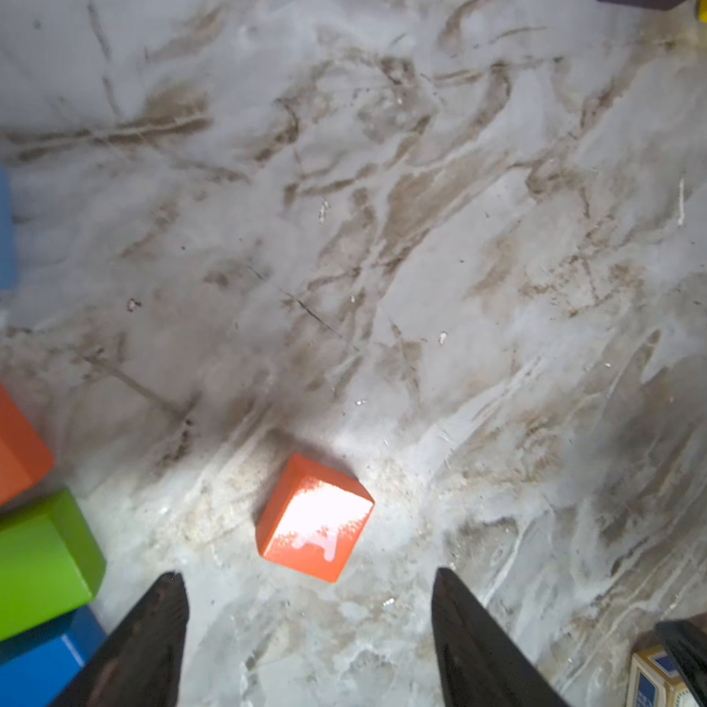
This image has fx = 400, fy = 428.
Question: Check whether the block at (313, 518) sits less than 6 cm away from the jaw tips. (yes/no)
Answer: yes

